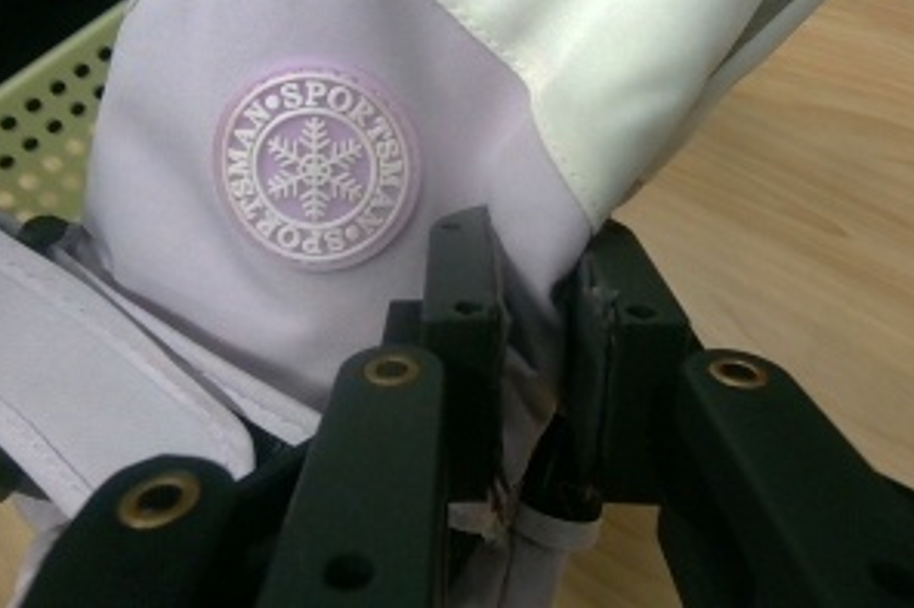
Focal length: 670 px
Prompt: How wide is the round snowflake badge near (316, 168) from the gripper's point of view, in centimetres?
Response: 2.7 cm.

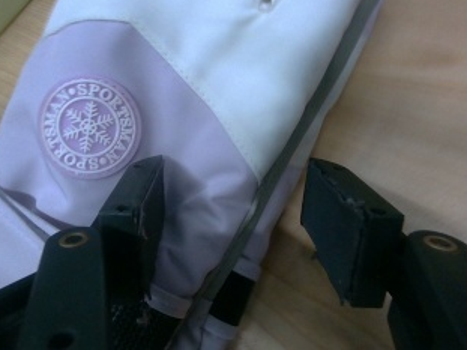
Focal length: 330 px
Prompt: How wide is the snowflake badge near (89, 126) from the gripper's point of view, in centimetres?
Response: 3.0 cm.

